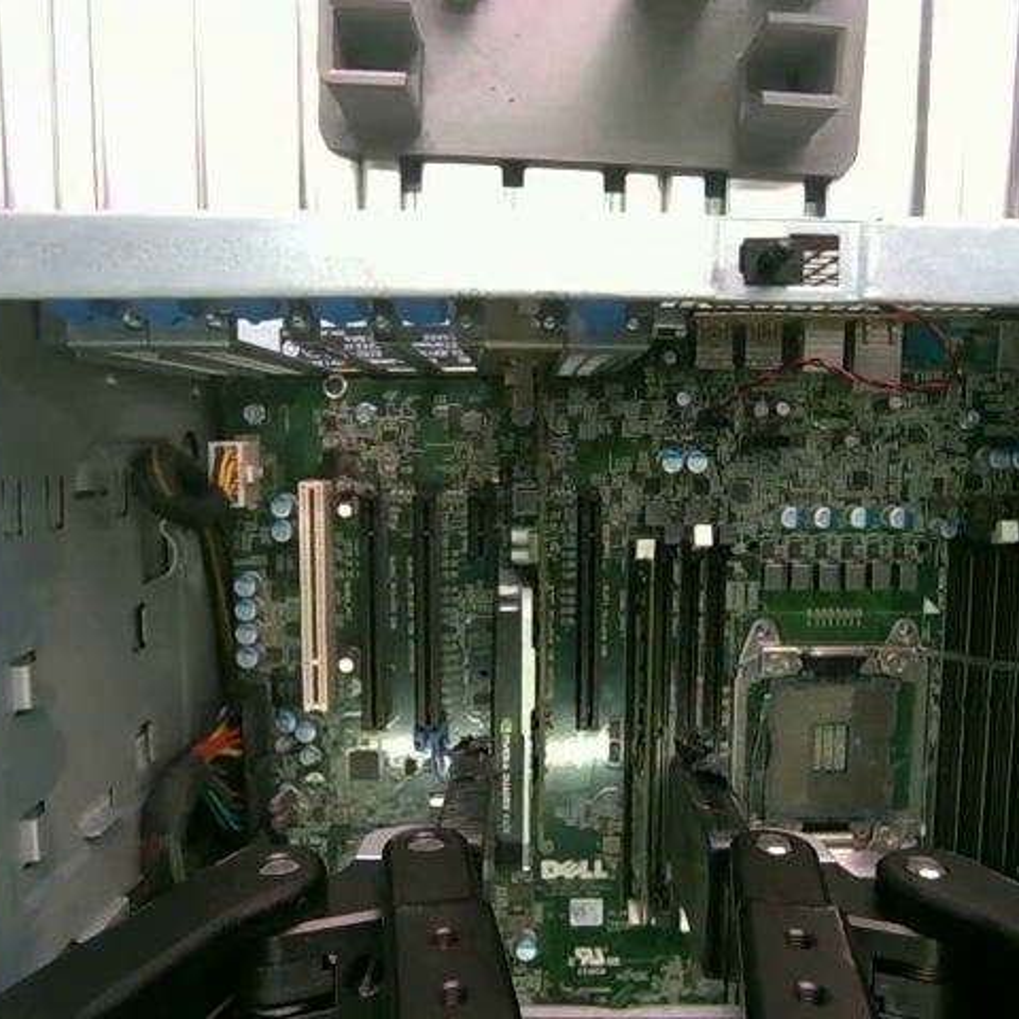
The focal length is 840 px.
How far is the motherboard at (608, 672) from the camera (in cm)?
32.5
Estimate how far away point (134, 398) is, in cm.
25.5
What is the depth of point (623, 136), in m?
0.322
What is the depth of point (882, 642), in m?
0.324
